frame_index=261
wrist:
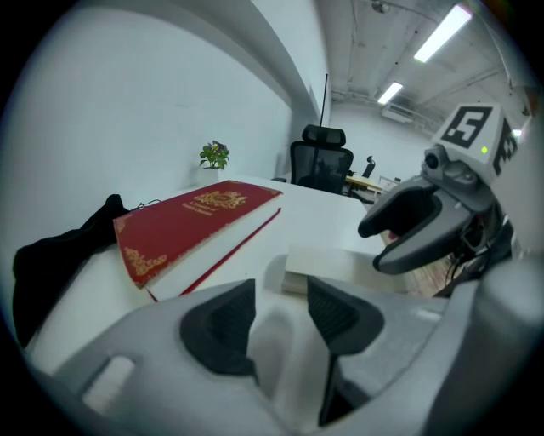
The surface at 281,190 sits 44.2 centimetres from the camera.
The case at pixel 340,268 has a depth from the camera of 11.9 centimetres.
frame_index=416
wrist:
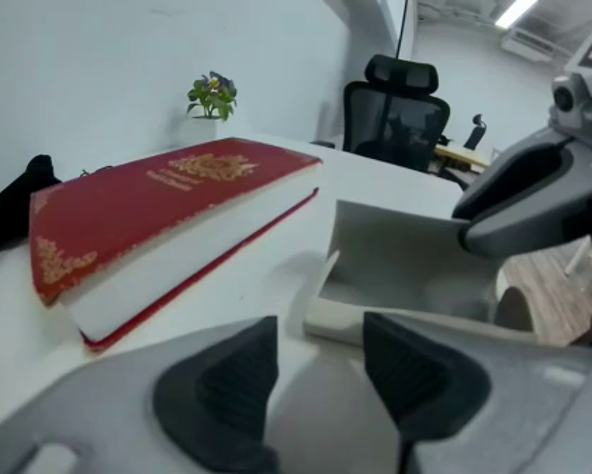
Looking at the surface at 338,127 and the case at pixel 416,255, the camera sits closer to the case at pixel 416,255.
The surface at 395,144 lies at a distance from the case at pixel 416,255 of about 94.7 centimetres.
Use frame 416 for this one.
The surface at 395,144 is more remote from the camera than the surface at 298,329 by 75.4 centimetres.
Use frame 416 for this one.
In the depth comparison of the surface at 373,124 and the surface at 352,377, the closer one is the surface at 352,377.
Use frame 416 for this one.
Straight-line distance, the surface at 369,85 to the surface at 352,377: 107.2 centimetres.
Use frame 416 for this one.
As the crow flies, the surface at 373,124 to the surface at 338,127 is 37.1 centimetres.
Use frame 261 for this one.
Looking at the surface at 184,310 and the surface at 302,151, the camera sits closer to the surface at 184,310.
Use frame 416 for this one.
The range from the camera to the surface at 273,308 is 13.0 centimetres.
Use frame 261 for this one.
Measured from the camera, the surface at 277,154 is 98.9 centimetres away.
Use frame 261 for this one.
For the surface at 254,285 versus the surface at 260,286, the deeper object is the surface at 260,286.
